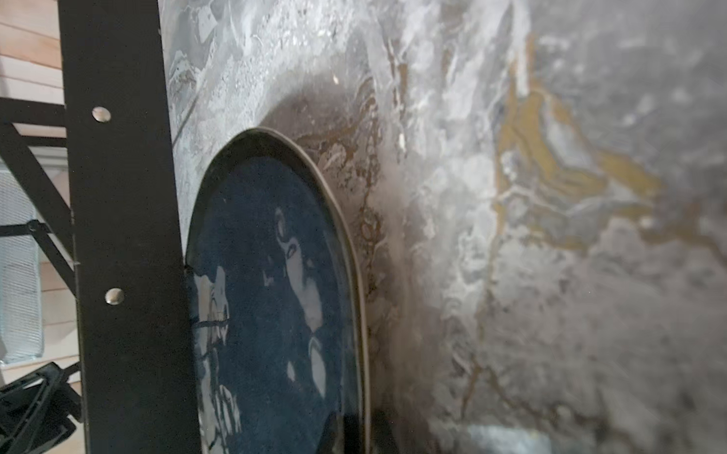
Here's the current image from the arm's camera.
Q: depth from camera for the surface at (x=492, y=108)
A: 7.2 cm
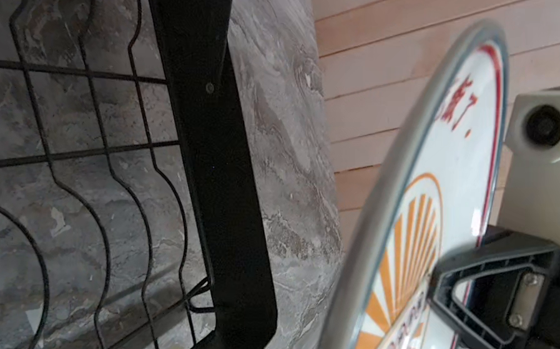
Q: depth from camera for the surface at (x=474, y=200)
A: 18.4 cm
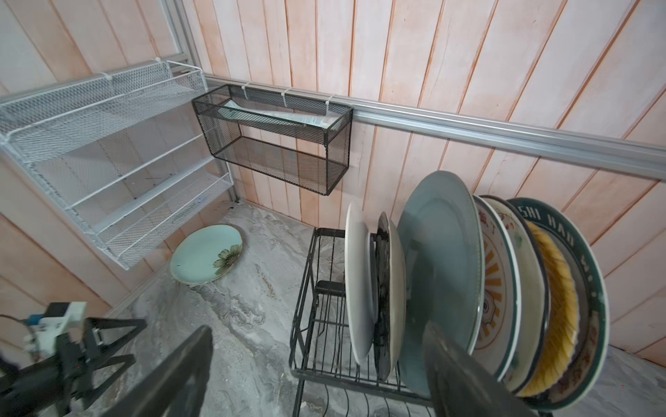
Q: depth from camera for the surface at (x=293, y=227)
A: 75.3 cm
